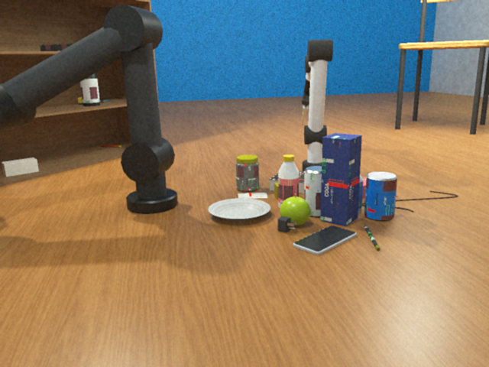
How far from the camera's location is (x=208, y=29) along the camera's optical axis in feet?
14.509

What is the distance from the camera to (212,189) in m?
1.377

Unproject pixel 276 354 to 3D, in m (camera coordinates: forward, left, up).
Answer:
(0.601, -0.045, -0.237)

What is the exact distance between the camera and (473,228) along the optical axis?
1023mm

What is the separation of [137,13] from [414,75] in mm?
4576

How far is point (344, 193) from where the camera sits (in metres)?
1.032

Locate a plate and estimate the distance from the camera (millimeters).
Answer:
[239, 209], 1175 millimeters

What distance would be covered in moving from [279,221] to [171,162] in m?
0.386

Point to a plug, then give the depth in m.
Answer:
(285, 224), 1.014 m

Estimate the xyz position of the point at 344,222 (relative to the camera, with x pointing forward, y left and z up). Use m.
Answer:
(1.051, -0.241, -0.093)

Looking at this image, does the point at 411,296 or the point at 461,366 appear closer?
the point at 461,366

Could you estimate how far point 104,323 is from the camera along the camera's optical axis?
684 mm

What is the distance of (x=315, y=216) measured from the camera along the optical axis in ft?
3.655

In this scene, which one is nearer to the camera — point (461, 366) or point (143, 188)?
point (461, 366)

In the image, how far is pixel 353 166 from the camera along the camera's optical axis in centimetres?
103.0

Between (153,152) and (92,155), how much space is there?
88.3 centimetres

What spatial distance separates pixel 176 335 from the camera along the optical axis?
2.129ft

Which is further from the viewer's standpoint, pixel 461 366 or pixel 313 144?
pixel 313 144

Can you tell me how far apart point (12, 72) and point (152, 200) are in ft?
3.325
